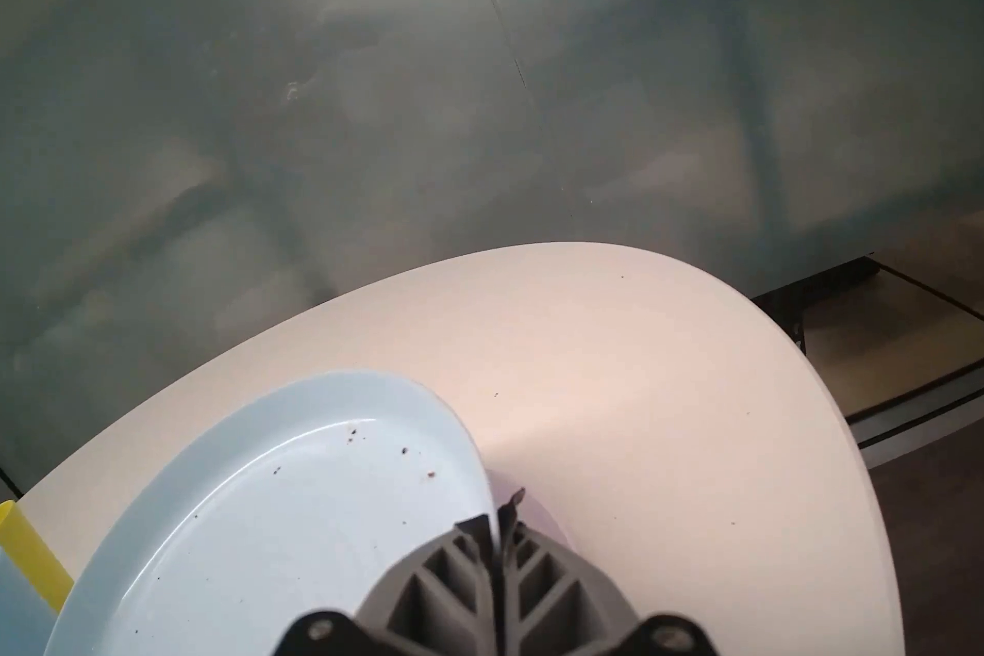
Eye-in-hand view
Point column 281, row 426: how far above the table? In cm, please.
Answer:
Approx. 5.3 centimetres.
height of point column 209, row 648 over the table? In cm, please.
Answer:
Approx. 1.7 centimetres.
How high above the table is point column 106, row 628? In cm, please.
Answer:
Approx. 2.7 centimetres.
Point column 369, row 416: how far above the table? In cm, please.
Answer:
Approx. 5.0 centimetres.
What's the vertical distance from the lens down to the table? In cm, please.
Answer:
Approx. 13.8 centimetres.
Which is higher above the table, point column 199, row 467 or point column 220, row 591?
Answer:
Point column 199, row 467.
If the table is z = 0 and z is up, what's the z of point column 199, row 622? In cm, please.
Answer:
Approx. 2.1 centimetres.
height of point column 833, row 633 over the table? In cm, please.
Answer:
Approx. 0.0 centimetres.
